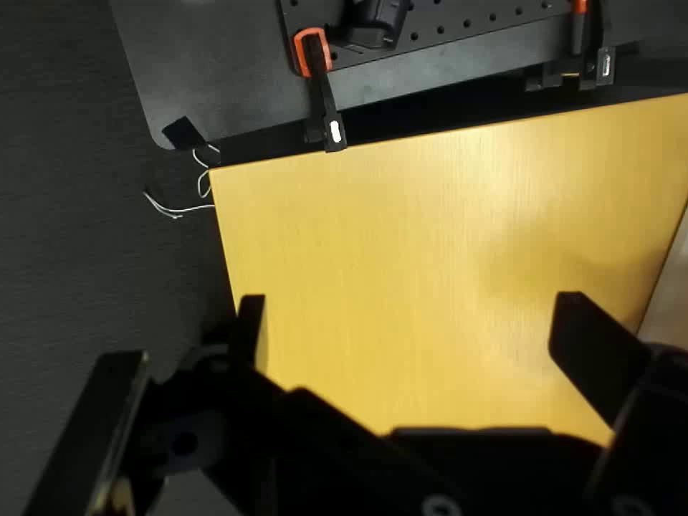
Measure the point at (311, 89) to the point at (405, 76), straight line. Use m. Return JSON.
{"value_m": 0.09}

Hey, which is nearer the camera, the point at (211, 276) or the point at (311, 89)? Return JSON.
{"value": "point at (311, 89)"}

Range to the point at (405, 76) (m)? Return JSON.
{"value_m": 0.50}

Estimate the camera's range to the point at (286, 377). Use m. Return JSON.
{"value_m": 0.79}

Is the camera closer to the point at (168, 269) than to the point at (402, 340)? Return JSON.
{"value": false}

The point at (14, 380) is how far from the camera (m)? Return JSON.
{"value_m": 1.55}

